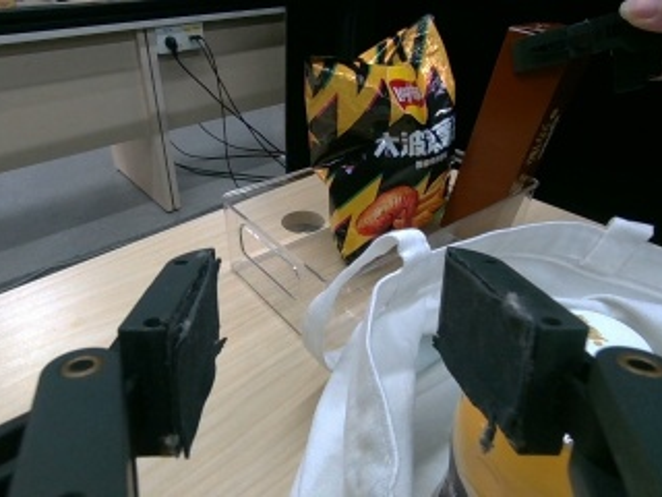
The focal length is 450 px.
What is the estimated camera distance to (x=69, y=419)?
53 millimetres

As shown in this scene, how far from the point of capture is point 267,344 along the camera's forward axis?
35.5 cm

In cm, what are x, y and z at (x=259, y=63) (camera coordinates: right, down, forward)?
(-28.0, -72.1, 172.9)

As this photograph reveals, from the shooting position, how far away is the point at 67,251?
1.518 meters

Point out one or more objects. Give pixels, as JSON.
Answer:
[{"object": "clear bin", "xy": [267, 243]}]

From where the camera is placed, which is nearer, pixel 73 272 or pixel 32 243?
pixel 73 272

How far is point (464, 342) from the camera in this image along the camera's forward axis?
97 millimetres

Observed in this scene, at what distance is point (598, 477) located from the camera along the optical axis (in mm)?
67

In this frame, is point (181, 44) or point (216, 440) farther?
point (181, 44)

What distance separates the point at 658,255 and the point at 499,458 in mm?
233

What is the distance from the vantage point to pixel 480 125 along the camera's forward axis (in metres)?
0.385

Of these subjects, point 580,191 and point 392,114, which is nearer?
point 392,114

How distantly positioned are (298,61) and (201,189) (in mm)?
768

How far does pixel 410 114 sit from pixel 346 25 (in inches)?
42.87

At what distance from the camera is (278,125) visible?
2.270 m

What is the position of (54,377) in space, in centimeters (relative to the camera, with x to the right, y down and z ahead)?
(-3.9, 1.8, 6.0)

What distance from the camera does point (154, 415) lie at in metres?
0.071

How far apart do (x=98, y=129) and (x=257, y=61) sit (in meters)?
0.658
